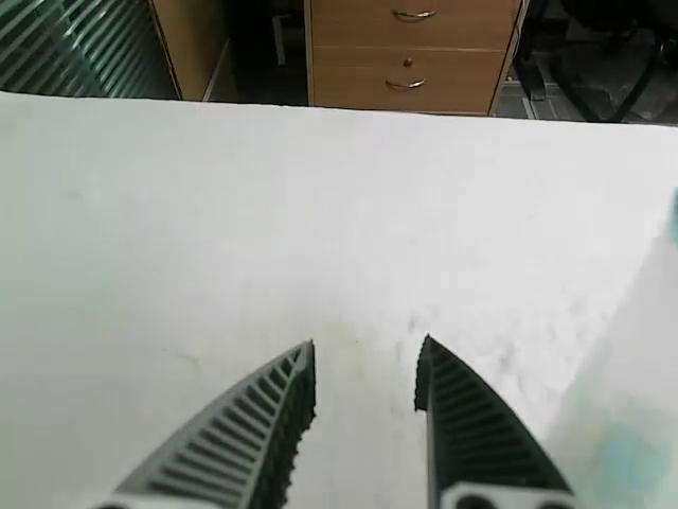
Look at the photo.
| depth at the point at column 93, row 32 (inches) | 36.2 |
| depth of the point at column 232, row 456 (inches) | 3.5 |
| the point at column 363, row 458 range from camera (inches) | 11.4 |
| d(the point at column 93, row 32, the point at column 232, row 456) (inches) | 41.4 |
